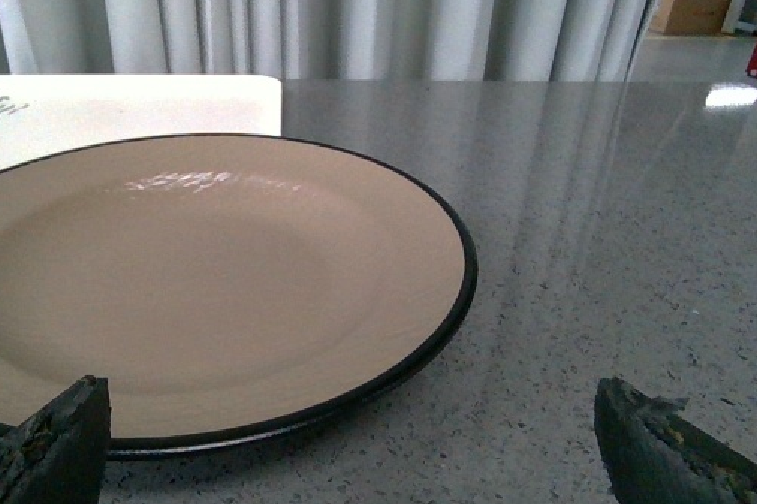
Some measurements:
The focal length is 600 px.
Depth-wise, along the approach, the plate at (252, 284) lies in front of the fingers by 14.9 centimetres.
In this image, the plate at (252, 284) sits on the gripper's left.
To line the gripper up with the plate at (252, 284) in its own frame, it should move 2.6 centimetres to the left and 7.2 centimetres down.
